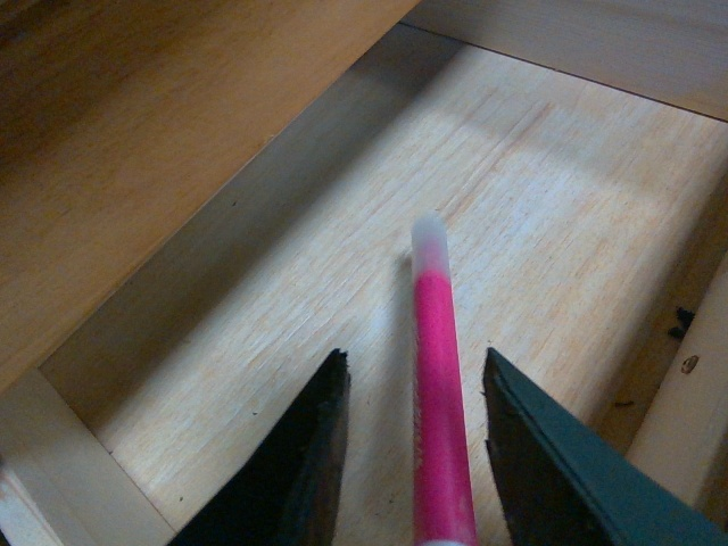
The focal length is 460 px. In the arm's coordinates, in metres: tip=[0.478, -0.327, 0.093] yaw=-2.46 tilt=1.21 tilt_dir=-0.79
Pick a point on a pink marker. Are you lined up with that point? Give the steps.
Pink marker: pixel (444, 494)
Where the gripper would land if lowered vertically: (427, 423)
Gap right in the image ≈ 0.003 m
Gap up in the image ≈ -0.020 m
Image right, in the arm's axes = (cos(yaw), sin(yaw)) = (cos(-2.46), sin(-2.46)) = (-0.777, -0.630)
Image up, in the arm's axes = (-sin(yaw), cos(yaw)) = (0.630, -0.777)
Move = gap right × image right + gap up × image up = 0.003 × (-0.777, -0.630) + (-0.020) × (0.630, -0.777) = (-0.015, 0.014) m
Target = tip + move = (0.478, -0.327) + (-0.015, 0.014) = (0.463, -0.313) m
Length of the move = √((-0.015)² + 0.014²) = 0.021 m
Lined up (within 0.02 m)? 0.021 ≥ 0.02, so no
